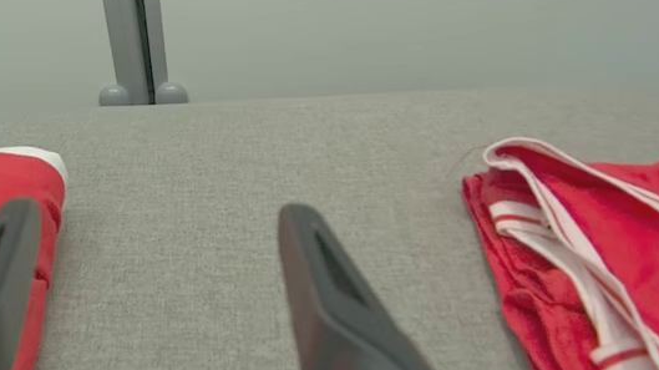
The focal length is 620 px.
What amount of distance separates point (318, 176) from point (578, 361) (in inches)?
6.15

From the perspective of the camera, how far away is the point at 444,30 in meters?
0.716

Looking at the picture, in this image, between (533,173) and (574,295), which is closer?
(574,295)

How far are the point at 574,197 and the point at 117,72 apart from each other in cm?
55.1

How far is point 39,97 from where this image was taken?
70.1 centimetres

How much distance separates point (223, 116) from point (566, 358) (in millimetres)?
258

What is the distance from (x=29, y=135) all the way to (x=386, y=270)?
0.844ft

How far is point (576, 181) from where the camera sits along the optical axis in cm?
31.2

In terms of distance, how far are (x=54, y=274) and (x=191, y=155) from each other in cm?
12.5

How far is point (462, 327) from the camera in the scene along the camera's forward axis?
0.868 feet

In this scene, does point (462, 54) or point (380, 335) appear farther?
point (462, 54)

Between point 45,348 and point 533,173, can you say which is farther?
point 533,173

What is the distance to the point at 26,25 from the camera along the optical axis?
0.649m

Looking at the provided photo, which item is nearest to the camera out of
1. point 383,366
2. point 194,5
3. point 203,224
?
point 383,366

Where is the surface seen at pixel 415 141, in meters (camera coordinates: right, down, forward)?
(0.048, -0.026, 0.390)

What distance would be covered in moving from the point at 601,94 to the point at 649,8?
31.4cm

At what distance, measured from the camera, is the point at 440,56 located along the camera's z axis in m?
0.734

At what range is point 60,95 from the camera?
704mm

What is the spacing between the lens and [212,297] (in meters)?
0.263

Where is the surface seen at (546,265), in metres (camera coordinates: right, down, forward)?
(0.087, 0.034, 0.285)

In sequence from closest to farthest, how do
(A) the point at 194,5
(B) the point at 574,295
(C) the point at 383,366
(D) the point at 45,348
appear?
(C) the point at 383,366 < (D) the point at 45,348 < (B) the point at 574,295 < (A) the point at 194,5

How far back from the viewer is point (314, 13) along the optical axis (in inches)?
27.12

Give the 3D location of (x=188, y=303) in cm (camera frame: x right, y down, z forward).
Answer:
(-6.0, 5.1, 25.7)
